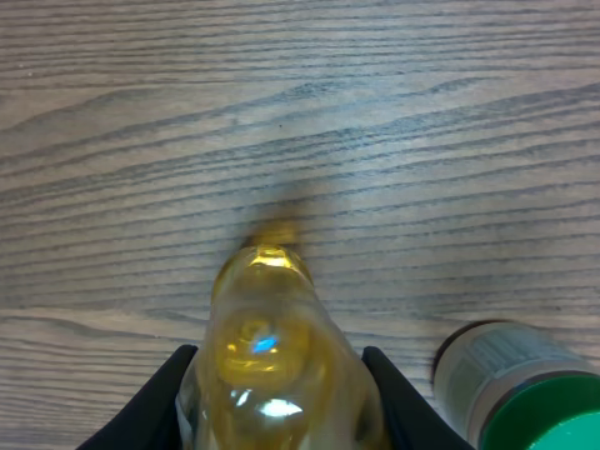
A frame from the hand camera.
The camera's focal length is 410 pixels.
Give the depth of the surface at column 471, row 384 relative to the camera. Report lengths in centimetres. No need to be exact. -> 18 centimetres
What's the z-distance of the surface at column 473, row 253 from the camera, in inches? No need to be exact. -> 8 inches
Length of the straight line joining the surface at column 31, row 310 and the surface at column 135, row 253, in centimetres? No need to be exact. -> 7 centimetres
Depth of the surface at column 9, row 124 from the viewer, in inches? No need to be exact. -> 8 inches
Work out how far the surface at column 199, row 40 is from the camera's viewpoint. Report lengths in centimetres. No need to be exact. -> 21 centimetres
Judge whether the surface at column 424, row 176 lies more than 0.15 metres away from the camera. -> Yes
